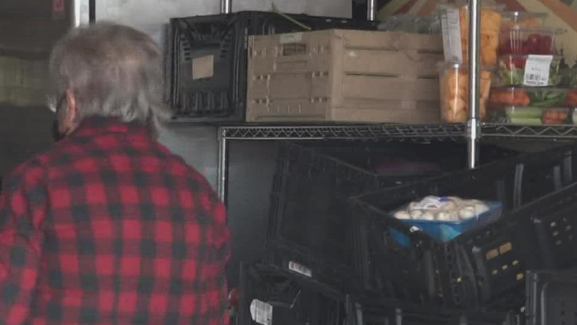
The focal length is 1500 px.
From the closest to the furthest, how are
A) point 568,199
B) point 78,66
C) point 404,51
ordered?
point 78,66
point 568,199
point 404,51

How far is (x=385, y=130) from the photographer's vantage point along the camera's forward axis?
427cm

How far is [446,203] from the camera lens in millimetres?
3693

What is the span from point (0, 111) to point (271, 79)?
1.21m

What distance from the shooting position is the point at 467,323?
3481mm

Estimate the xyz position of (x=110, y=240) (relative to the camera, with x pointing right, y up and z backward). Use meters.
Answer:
(-0.30, -0.13, -2.55)

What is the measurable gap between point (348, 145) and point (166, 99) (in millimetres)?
578

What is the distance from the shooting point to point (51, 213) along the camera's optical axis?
99.1 inches

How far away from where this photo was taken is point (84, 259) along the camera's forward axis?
253cm

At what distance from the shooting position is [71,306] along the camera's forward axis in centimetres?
253

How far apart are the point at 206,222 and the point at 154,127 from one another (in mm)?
206

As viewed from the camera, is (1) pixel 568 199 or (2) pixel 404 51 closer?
(1) pixel 568 199

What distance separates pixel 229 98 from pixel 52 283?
1.98 metres

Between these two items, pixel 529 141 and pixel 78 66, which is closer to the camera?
pixel 78 66

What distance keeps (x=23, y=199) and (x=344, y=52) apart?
169cm

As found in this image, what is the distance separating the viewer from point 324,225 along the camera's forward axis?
4.21 m

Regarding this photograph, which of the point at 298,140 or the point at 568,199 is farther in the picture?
the point at 298,140

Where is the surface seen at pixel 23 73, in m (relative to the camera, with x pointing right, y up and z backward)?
(-0.87, 0.29, -4.88)

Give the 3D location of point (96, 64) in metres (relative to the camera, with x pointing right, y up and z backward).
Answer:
(-0.34, 0.18, -2.67)

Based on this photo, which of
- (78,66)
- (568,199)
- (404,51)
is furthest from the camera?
(404,51)

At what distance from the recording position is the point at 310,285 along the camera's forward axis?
4.20 meters

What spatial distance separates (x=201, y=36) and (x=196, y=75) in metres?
0.12

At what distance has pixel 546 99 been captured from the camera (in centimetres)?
400
